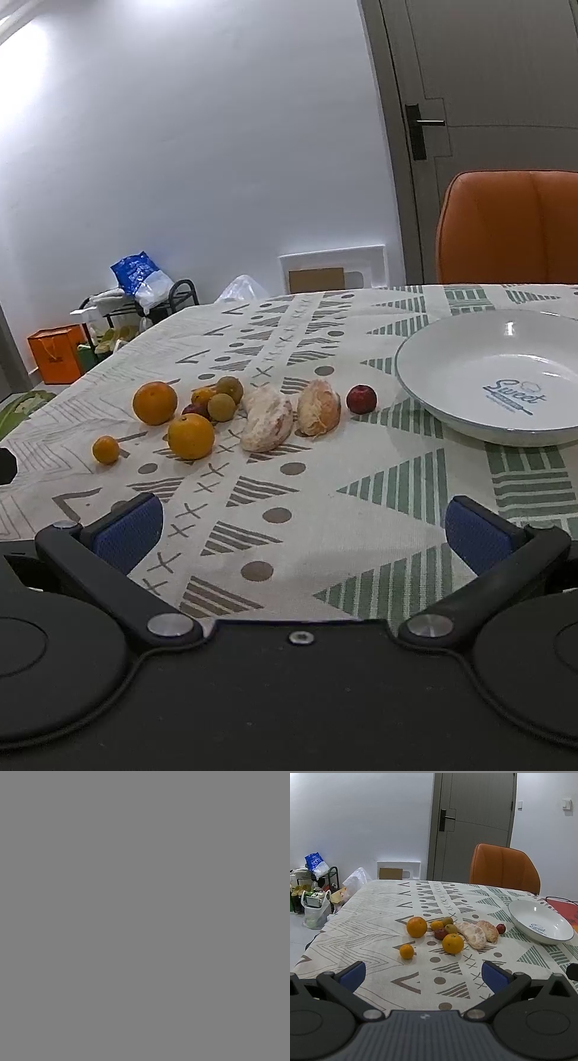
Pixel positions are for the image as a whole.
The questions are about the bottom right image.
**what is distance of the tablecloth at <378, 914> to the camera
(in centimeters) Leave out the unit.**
41.2

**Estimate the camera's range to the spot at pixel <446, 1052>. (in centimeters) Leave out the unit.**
4.1

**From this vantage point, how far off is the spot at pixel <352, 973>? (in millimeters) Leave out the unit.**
104

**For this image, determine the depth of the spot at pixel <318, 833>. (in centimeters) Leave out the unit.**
148.5

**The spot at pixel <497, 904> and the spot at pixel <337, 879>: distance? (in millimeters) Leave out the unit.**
1807

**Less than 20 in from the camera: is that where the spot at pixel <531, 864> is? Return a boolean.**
false

